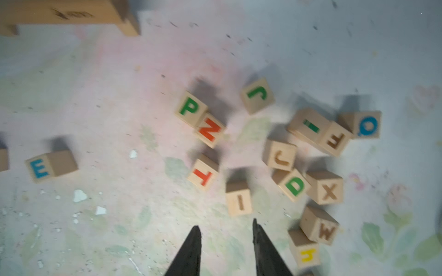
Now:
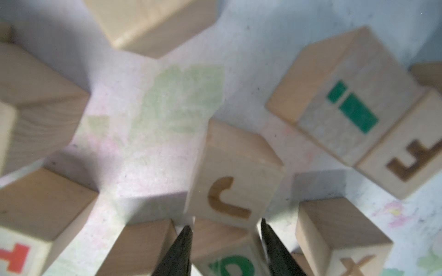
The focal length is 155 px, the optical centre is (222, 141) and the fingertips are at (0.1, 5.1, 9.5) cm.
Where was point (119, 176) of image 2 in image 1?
[228, 158]
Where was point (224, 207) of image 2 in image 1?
[280, 162]
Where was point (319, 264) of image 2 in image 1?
[314, 190]
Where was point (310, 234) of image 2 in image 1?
[310, 182]
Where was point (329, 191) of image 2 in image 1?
[318, 167]
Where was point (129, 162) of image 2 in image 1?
[233, 152]
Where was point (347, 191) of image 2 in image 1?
[327, 167]
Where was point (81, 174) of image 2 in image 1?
[214, 157]
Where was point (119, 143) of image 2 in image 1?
[231, 144]
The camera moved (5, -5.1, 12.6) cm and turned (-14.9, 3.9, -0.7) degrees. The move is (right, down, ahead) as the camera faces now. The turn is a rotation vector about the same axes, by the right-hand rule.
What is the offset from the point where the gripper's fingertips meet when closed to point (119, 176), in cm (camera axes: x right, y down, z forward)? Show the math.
Match in image 1: (228, 158)
Lens distortion: small
Corrected for the turn = (228, 158) rotated by (14.9, -3.9, 0.7) degrees = (217, 117)
Parallax in x = 217 - 119 = 98 px
Pixels from centre = 217 - 222 = -5 px
Depth = (focal length * move right - pixels from centre * move ahead) / parallax = (155 * 5 - (-5) * 12.6) / 98 = (775 - (-63)) / 98 = 838 / 98 = 8.6 cm
Right of the camera = (x - centre x) * depth / focal length = (119 - 222) * 8.6 / 155 = -5.7 cm
Down from the camera = (y - centre y) * depth / focal length = (176 - 141) * 8.6 / 155 = 1.9 cm
From the fingertips = (right, down, depth) - fingertips = (-5.7, 1.9, 8.6) - (0.1, 5.1, 9.5) = (-5.8, -3.2, -0.9) cm
Is that point where the fingertips would close? no
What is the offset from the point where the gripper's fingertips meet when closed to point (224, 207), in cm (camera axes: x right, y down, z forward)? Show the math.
Match in image 1: (280, 162)
Lens distortion: small
Corrected for the turn = (280, 162) rotated by (14.9, -3.9, 0.7) degrees = (268, 122)
Parallax in y = 122 - 207 = -85 px
Pixels from centre = 122 - 141 = -19 px
Depth = (focal length * move down - pixels from centre * move ahead) / parallax = (155 * (-5.1) - (-19) * 12.6) / (-85) = (-790.5 - (-239.4)) / (-85) = -551.1 / (-85) = 6.5 cm
Right of the camera: about 0.1 cm
Down from the camera: about 2.6 cm
From the fingertips = (right, down, depth) - fingertips = (0.1, 2.6, 6.5) - (0.1, 5.1, 9.5) = (0.0, -2.5, -3.0) cm
Is that point where the fingertips would close? no
